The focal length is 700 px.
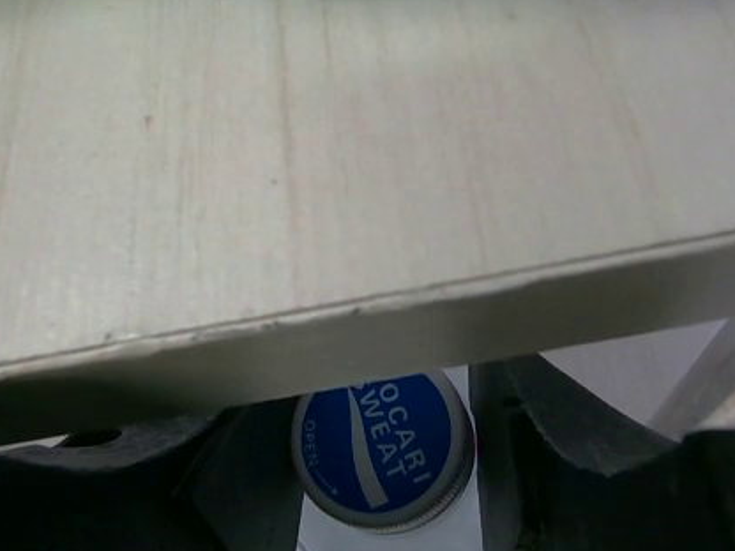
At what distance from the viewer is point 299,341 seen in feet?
0.226

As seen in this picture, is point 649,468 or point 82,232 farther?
point 82,232

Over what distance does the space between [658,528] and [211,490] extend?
0.169 ft

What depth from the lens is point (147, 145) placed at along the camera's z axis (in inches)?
2.85

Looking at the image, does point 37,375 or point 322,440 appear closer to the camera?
point 37,375

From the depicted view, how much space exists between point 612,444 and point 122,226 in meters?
0.054

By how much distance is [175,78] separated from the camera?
0.248 ft

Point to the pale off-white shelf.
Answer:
[371, 161]

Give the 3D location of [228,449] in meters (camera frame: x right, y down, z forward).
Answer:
(-0.016, 0.020, 0.084)

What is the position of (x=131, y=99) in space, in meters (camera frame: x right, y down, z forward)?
(-0.025, -0.019, 0.075)

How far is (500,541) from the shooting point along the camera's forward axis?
0.284 feet

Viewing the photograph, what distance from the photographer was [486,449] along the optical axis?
104 mm

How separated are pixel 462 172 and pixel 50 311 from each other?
4.2cm

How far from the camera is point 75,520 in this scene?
0.054 m

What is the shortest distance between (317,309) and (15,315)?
1.12 inches

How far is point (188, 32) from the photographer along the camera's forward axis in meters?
0.078

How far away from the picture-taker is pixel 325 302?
66 millimetres

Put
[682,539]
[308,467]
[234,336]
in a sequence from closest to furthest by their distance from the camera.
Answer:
[682,539] < [234,336] < [308,467]
